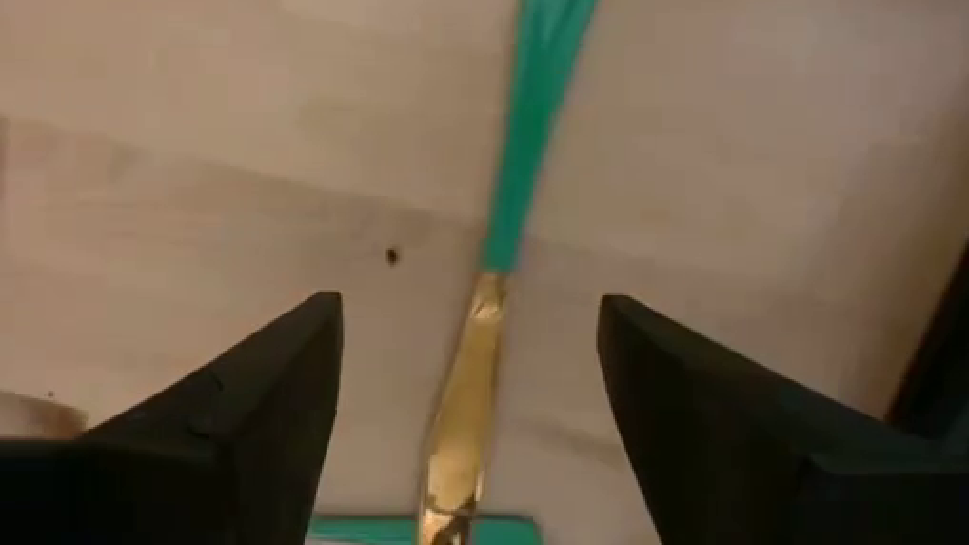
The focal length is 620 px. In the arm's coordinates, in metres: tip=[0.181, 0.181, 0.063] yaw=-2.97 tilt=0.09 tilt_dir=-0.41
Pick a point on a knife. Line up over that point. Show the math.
Knife: pixel (511, 250)
Where the gripper would land: (469, 198)
Offset right in the picture ≈ 0.013 m
Offset up in the picture ≈ -0.015 m
Picture right, in the arm's axes = (cos(yaw), sin(yaw)) = (cos(-2.97), sin(-2.97)) = (-0.985, -0.171)
Picture up, in the arm's axes = (-sin(yaw), cos(yaw)) = (0.171, -0.985)
Move = offset right × picture right + offset up × picture up = 0.013 × (-0.985, -0.171) + (-0.015) × (0.171, -0.985) = (-0.015, 0.013) m
Target = tip + move = (0.181, 0.181) + (-0.015, 0.013) = (0.166, 0.194) m
Distance to move = √((-0.015)² + 0.013²) = 0.01985 m
Lined up before moving (within 0.02 m)? 0.01985 < 0.02, so yes
